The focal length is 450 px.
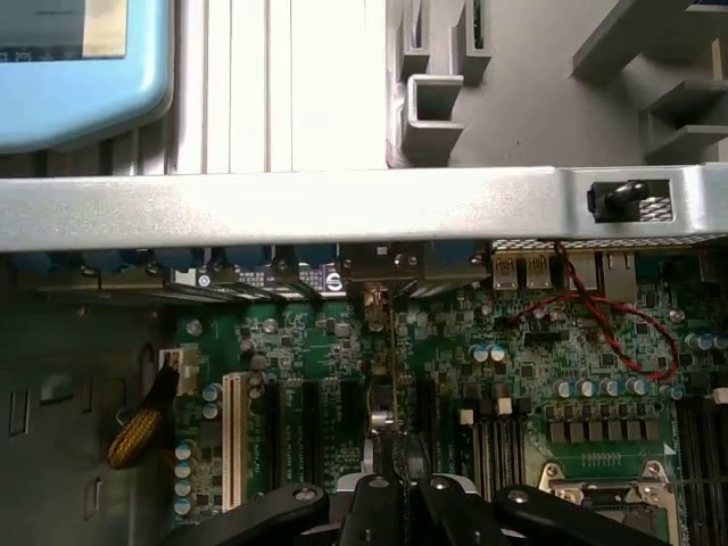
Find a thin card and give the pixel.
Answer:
(393, 375)

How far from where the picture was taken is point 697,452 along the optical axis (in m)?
0.24

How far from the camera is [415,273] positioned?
5.55 inches

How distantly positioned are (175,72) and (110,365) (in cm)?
18.7

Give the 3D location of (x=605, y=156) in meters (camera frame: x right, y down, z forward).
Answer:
(0.150, -0.075, 0.274)

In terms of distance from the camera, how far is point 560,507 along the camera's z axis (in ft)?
0.31

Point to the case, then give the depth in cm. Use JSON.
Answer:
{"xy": [341, 204], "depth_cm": 10.1}

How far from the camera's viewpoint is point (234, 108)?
10.89 inches

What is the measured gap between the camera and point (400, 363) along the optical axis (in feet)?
0.81

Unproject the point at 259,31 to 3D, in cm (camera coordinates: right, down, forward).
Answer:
(-6.6, -15.7, 28.3)

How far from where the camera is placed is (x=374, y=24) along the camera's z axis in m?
0.29

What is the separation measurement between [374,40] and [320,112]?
0.06 meters

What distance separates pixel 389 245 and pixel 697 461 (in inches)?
9.03

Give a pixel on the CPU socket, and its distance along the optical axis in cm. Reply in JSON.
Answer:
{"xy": [603, 501], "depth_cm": 23.8}

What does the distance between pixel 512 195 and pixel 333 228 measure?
0.04m

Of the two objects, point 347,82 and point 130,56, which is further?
point 347,82

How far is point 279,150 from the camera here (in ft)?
0.90

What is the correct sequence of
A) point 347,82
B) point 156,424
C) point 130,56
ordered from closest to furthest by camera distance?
point 156,424 < point 130,56 < point 347,82

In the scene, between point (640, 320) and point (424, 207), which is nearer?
point (424, 207)

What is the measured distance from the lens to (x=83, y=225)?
9.9 centimetres
